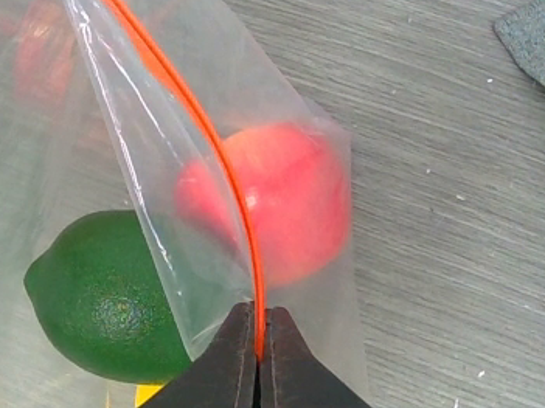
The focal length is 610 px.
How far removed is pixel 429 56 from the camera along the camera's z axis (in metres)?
0.33

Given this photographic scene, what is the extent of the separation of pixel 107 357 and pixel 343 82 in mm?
192

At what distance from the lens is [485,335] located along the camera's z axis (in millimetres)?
307

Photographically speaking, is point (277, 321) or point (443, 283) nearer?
point (277, 321)

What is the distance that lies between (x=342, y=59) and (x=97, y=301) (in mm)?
191

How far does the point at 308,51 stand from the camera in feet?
1.11

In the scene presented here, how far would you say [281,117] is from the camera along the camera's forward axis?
331 millimetres

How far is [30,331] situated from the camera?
1.073ft

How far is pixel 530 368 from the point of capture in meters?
0.30

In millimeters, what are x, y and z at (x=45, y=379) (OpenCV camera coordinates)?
(-123, 95, 322)

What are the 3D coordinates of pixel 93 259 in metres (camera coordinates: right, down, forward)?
(-0.066, 0.021, 0.226)

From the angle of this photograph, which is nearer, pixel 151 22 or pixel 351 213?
pixel 351 213

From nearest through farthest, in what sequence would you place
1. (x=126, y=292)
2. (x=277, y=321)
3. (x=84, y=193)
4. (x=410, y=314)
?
(x=277, y=321), (x=126, y=292), (x=410, y=314), (x=84, y=193)

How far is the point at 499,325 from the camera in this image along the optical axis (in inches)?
12.08

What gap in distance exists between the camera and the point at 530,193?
0.32m

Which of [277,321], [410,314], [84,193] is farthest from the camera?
[84,193]

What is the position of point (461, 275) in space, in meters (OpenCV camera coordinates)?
(0.097, 0.037, 0.312)

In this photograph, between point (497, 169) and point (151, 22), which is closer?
point (497, 169)

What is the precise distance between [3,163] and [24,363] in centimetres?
11.2

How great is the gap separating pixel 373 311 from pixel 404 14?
160mm

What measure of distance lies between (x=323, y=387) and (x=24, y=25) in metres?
0.33

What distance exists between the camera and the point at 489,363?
0.999 feet
